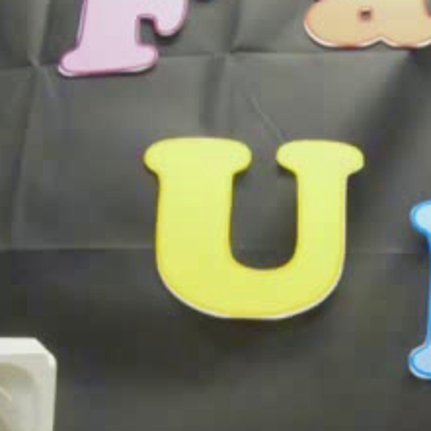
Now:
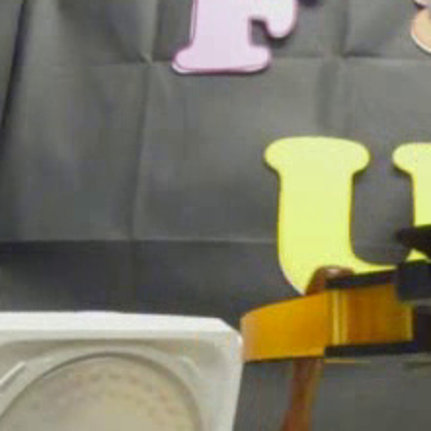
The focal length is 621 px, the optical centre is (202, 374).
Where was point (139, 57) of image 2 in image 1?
[26, 61]
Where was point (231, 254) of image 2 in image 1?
[109, 261]
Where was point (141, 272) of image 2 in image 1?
[19, 281]
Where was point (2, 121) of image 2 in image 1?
out of view
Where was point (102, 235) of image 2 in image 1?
out of view
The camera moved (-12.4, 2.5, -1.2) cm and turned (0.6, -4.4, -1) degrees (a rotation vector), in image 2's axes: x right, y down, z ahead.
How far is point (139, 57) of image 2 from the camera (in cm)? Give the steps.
Match in image 1: (26, 61)
Lens distortion: too large to triangulate
Depth by eye ≈ 105.4 cm
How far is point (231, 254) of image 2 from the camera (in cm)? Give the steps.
Match in image 1: (109, 261)
Lens distortion: too large to triangulate
Depth by eye ≈ 102.6 cm
